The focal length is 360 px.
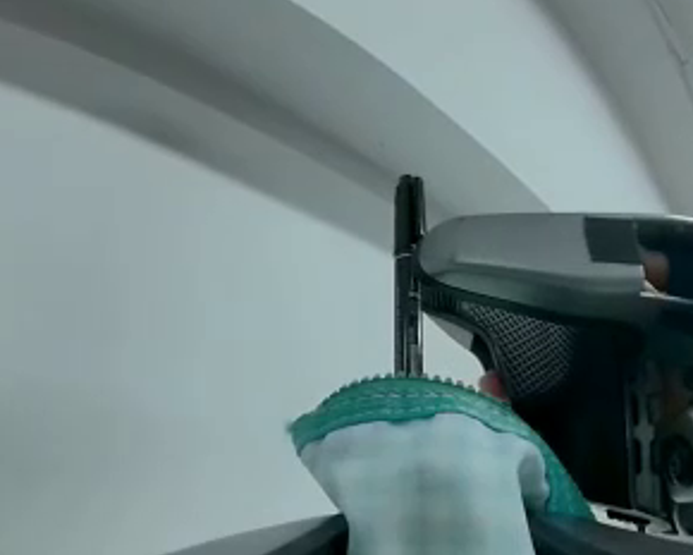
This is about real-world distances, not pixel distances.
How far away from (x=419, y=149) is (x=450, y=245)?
509mm

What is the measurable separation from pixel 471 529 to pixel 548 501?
2.8 centimetres

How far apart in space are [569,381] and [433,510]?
0.075m

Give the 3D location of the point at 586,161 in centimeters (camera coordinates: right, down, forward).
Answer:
(65.5, -35.6, 87.1)

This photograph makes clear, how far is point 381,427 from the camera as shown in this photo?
9.7cm

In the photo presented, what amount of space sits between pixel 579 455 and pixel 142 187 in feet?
1.598

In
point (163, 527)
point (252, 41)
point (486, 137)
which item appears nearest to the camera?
point (163, 527)

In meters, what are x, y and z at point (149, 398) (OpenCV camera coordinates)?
(-0.208, 0.117, 0.354)

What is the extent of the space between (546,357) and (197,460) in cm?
37.2

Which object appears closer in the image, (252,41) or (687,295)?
(687,295)

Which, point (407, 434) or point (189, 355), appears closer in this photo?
point (407, 434)

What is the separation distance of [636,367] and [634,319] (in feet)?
0.082

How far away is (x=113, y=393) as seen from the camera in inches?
13.34

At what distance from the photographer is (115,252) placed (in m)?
0.385

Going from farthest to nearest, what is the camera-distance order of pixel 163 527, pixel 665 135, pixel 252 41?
pixel 665 135
pixel 252 41
pixel 163 527

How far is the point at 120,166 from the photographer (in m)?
0.414

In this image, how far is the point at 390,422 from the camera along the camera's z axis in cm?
9.7

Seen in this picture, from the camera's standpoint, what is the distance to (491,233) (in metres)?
0.109

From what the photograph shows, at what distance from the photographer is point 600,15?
1.445 m

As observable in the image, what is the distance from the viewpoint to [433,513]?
80mm

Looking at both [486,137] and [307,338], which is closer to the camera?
[307,338]

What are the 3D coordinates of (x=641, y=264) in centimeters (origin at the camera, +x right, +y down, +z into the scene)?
(8.4, -0.7, 8.3)

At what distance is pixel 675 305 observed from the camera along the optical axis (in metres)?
0.079
